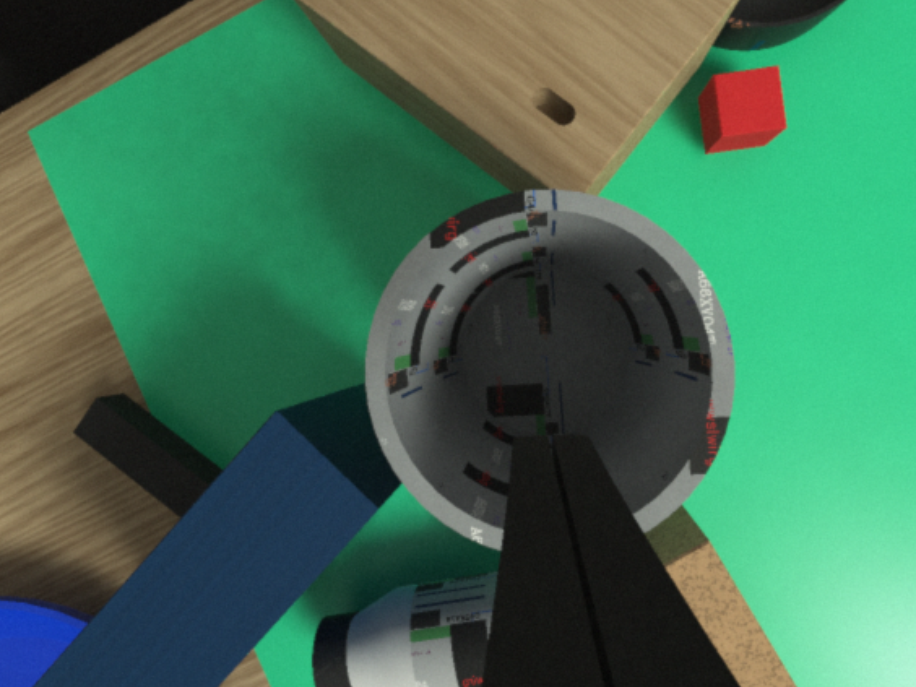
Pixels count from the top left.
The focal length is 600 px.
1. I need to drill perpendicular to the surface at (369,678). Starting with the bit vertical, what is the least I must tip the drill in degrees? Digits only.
24
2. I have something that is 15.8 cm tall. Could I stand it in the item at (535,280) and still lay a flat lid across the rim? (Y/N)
N
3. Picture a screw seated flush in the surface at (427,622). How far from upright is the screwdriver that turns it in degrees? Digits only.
44
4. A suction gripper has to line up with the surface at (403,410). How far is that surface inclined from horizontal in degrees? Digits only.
90
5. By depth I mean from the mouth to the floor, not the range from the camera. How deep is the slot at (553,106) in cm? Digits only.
1.5
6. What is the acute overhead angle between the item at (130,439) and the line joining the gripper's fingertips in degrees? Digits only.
37
